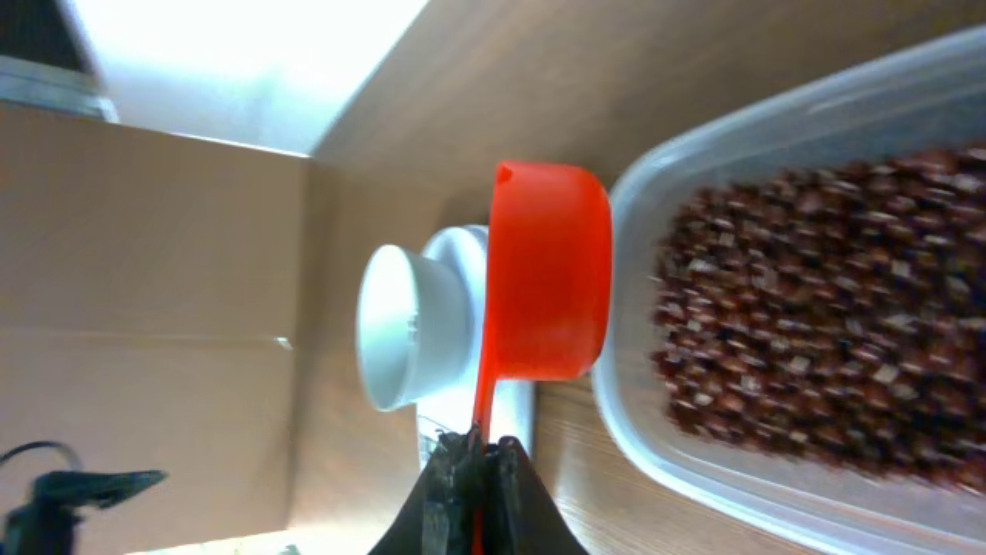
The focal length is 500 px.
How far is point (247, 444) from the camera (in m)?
1.050
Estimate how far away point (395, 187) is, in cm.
62.7
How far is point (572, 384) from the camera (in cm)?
31.5
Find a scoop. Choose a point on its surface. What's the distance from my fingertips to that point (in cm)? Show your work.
Where the fingertips would meet: at (487, 460), depth: about 9.5 cm
Scoop: at (549, 275), depth: about 10.3 cm
Ahead = object depth - fingertip depth = 10.3 - 9.5 = 0.8 cm
Right of the fingertips: about 1.3 cm
Down from the fingertips: about -3.5 cm
Straight-line distance = sqrt(ahead^2 + right^2 + down^2) = sqrt(0.8^2 + 1.3^2 + (-3.5)^2) = 3.8 cm
